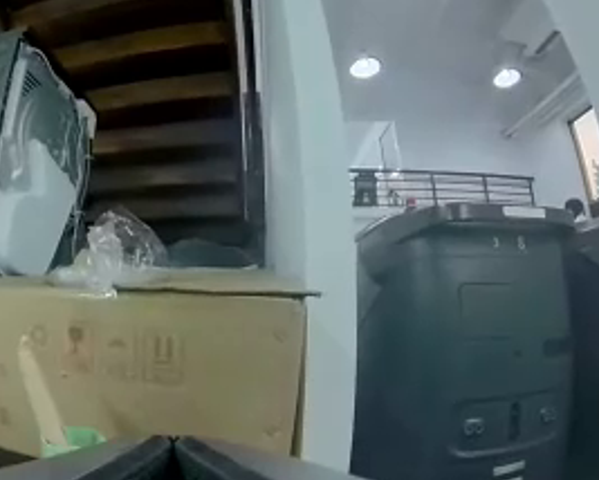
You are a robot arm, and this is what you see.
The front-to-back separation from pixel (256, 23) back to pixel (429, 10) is 1.55 m.
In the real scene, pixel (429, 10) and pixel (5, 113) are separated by 4.13 m, point to point.
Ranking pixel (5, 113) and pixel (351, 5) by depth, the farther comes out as pixel (351, 5).
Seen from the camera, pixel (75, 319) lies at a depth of 0.36 m.
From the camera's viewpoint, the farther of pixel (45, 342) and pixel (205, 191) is pixel (205, 191).
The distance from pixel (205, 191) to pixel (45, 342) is 2.06 m.
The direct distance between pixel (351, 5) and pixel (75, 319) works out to 3.94 m.
